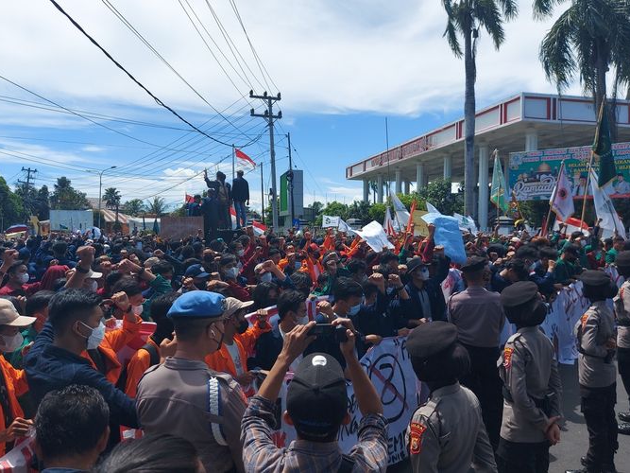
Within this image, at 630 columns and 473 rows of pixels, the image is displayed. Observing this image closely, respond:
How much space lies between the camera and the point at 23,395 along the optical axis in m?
3.09

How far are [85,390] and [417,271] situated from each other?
165 inches

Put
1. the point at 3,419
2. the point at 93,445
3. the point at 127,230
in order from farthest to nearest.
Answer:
1. the point at 127,230
2. the point at 3,419
3. the point at 93,445

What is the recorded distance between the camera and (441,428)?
2.44 metres

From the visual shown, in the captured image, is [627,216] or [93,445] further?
[627,216]

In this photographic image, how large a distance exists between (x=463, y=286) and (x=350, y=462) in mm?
6070

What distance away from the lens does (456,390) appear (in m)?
2.55

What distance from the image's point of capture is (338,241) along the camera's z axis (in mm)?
12113

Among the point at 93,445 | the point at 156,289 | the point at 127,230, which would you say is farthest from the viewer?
the point at 127,230

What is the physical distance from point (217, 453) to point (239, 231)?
447 inches

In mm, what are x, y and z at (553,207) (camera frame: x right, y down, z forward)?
(6033, -727, 12452)

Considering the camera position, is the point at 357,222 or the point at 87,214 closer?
the point at 357,222

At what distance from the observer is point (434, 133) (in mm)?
33308

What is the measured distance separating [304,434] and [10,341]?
2117 mm

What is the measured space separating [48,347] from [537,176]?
2551 cm

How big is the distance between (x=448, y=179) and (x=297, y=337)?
32.7 metres

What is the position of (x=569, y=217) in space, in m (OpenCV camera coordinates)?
(6.56, -0.50, 12.72)

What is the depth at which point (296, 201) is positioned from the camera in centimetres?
2750

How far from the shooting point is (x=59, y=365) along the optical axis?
2608 mm

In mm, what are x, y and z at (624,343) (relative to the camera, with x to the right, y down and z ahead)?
(3356, 1161, 5321)

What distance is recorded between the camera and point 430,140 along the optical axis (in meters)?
34.0

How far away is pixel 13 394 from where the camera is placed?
293 centimetres

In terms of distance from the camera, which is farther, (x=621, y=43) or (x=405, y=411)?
(x=621, y=43)
